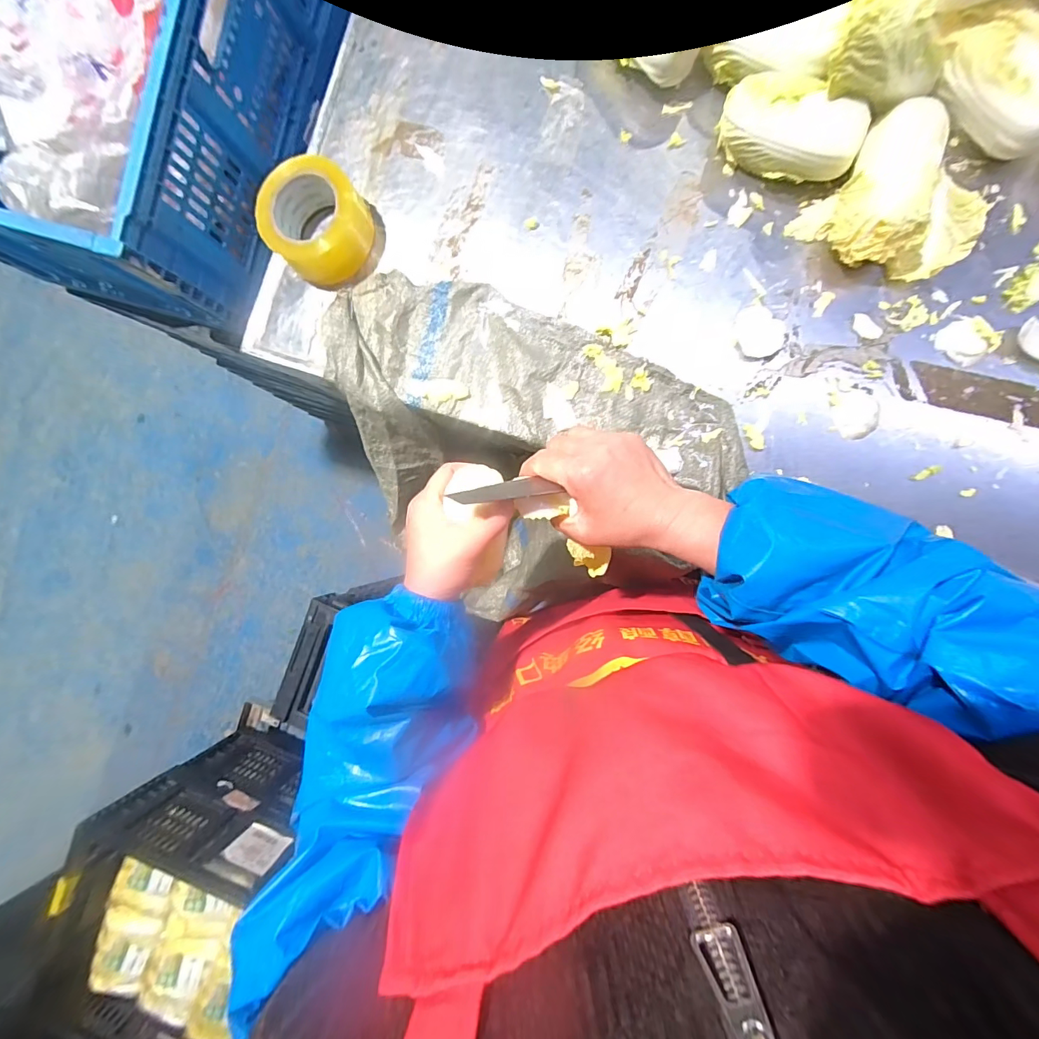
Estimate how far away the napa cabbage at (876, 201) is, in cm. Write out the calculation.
Edges: (931, 96), (807, 242)
True size: about 18.9 cm
Apparent size = sqrt((931 - 807)^2 + (242 - 96)^2) = 192 px
Focal length: about 450 px
Distance from the camera = focal length * true size / apparent size = 450 * 18.9 / 192 = 44.3 cm
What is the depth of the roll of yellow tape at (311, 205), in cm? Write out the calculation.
Edges: (274, 168), (364, 278)
True size: about 16.7 cm
Apparent size = sqrt((364 - 274)^2 + (278 - 168)^2) = 142 px
Distance from the camera = focal length * true size / apparent size = 450 * 16.7 / 142 = 52.9 cm
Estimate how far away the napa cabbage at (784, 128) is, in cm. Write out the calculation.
Edges: (716, 127), (868, 127)
True size: about 15.5 cm
Apparent size = 868 - 716 = 152 px
Distance from the camera = focal length * true size / apparent size = 450 * 15.5 / 152 = 45.9 cm
